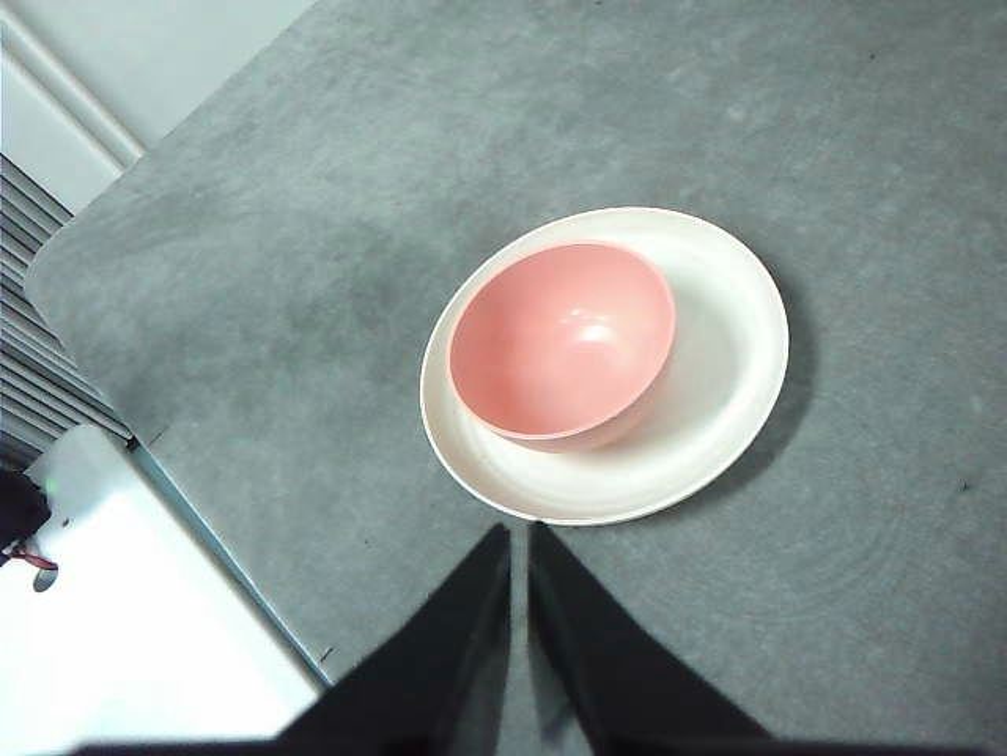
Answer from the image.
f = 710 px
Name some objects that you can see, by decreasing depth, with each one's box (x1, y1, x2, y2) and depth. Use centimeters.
1. pink bowl: [448, 241, 675, 452], 40.6 cm
2. white plate: [420, 208, 788, 524], 36.9 cm

